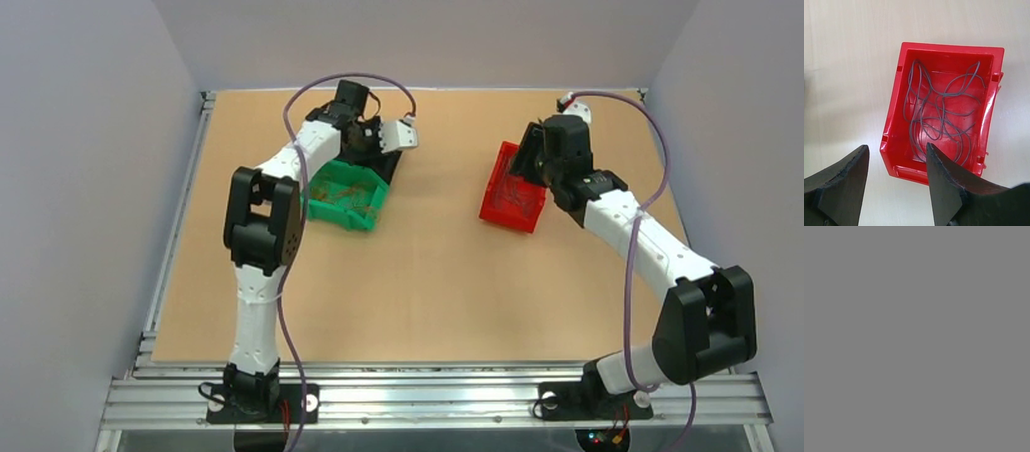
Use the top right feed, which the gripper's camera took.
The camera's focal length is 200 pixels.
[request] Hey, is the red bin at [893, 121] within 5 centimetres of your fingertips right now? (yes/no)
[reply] no
